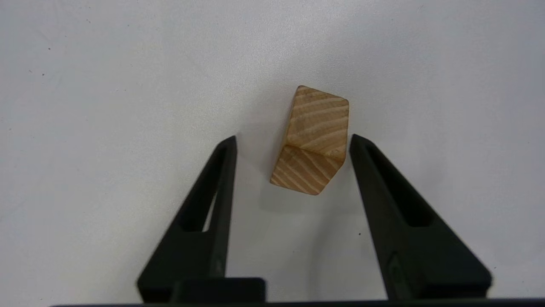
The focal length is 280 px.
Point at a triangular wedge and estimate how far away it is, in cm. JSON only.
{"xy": [313, 140], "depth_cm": 10.7}
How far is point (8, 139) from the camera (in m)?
0.13
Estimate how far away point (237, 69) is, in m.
0.12
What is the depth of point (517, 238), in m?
0.14
